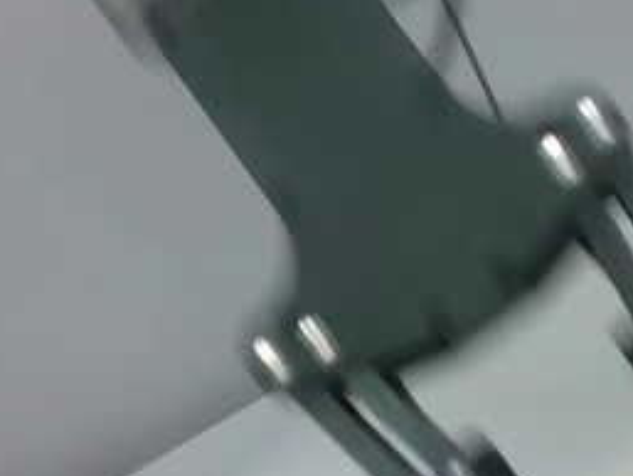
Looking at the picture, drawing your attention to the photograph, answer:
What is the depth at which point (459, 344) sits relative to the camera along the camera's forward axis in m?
0.352

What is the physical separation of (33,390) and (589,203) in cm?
50.4

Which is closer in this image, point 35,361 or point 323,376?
point 323,376

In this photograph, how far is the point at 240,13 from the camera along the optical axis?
1.143ft

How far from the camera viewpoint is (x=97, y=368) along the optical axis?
2.630ft

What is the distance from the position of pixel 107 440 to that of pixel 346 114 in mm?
498

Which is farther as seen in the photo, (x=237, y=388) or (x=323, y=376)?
(x=237, y=388)

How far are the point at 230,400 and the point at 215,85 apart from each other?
1.593 ft

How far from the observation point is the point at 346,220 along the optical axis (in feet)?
1.154

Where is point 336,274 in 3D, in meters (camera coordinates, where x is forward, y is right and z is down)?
(0.353, 0.005, 0.009)

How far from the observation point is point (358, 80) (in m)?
0.349

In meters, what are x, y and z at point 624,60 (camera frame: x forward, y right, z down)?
(0.812, 0.168, -0.097)

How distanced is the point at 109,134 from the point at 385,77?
1.439ft

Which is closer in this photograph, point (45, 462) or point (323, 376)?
point (323, 376)

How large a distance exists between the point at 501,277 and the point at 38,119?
1.496ft

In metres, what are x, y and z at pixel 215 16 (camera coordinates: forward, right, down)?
(0.349, -0.023, -0.051)

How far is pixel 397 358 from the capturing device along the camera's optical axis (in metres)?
0.355

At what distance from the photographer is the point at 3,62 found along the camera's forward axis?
0.750m

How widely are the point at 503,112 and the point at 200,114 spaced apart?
16.4 centimetres

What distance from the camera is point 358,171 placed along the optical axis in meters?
0.350

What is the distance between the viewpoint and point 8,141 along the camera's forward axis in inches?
30.00
